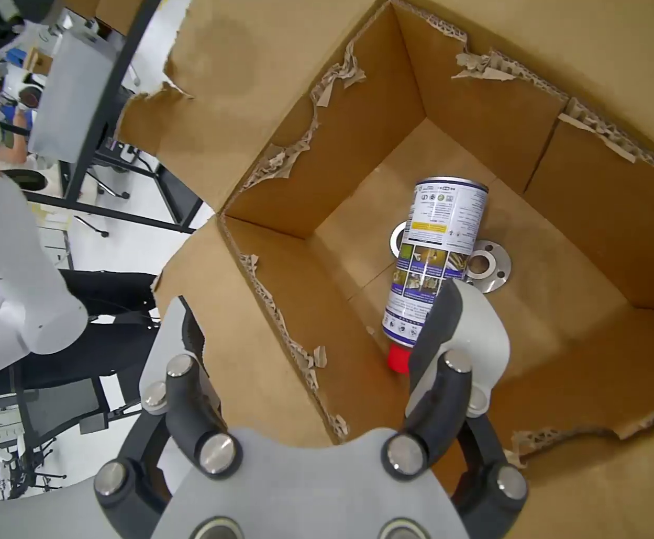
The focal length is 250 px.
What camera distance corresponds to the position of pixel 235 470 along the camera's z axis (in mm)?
55

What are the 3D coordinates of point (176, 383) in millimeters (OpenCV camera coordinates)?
(-45, 35, 75)

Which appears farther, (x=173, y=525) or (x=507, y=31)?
(x=507, y=31)

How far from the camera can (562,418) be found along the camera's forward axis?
0.482 ft

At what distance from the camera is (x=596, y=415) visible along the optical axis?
0.431 ft

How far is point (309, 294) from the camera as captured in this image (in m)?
0.287

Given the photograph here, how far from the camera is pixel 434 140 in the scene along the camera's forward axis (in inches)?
11.74

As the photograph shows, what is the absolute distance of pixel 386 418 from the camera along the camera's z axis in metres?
0.234

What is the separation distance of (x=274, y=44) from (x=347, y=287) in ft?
0.893

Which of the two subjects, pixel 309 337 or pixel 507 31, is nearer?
pixel 507 31

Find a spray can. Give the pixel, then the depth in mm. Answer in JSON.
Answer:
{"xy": [435, 255], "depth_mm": 232}

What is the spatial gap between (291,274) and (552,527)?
0.261 m

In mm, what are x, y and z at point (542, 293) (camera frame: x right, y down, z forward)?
(212, 25, 241)

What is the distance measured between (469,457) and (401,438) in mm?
34

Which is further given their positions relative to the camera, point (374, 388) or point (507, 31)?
point (374, 388)

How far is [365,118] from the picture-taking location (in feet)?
0.853

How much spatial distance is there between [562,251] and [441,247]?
124 mm

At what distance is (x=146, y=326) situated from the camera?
85.5 centimetres
